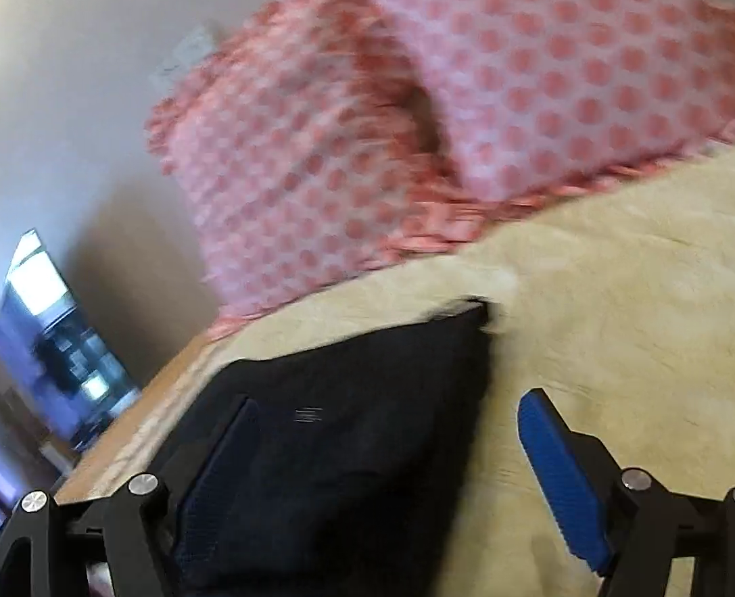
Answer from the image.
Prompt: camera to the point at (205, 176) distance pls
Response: 63.3 centimeters

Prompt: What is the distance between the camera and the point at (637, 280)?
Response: 22.4 centimeters

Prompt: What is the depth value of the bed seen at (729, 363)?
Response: 13.3 centimeters

